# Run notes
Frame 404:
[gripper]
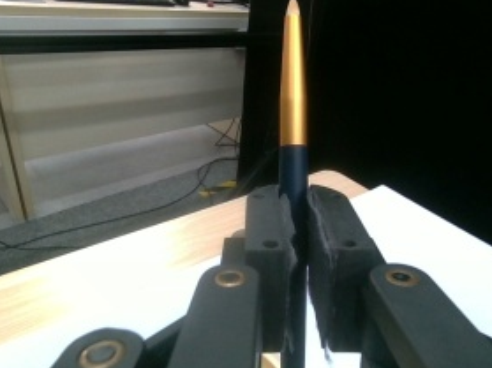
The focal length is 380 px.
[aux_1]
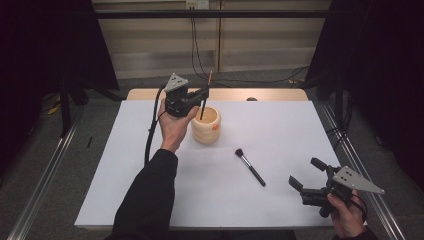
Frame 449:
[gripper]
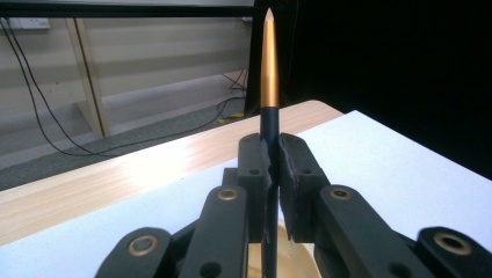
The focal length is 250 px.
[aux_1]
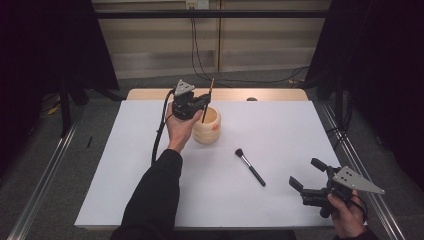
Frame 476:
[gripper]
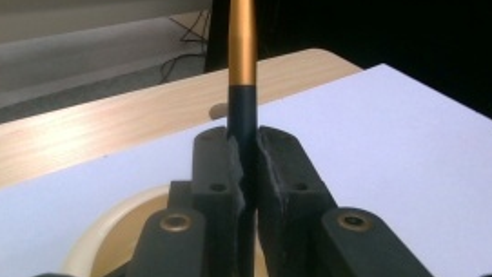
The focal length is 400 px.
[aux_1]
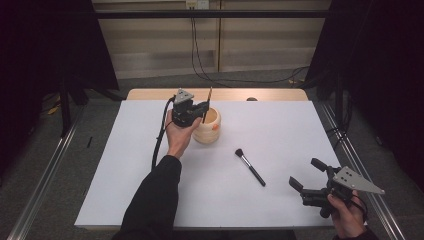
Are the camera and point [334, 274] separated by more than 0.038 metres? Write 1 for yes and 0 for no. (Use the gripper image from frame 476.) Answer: 1
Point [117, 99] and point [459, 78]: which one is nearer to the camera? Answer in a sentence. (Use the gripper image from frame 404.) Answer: Looking at point [117, 99] and point [459, 78], what sits nearer the lens is point [459, 78].
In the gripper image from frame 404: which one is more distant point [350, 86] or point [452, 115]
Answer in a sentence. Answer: Of the pair point [350, 86] and point [452, 115], the one farther out is point [350, 86].
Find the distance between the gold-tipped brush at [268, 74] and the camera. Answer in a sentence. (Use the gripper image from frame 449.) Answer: The gold-tipped brush at [268, 74] appears at a camera distance of 0.086 metres.
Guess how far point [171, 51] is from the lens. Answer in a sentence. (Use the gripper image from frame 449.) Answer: Measured from the camera, point [171, 51] is 1.398 metres away.
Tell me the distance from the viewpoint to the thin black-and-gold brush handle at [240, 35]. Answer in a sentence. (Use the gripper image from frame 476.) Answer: Along the camera's viewing axis, the thin black-and-gold brush handle at [240, 35] is 0.084 metres out.
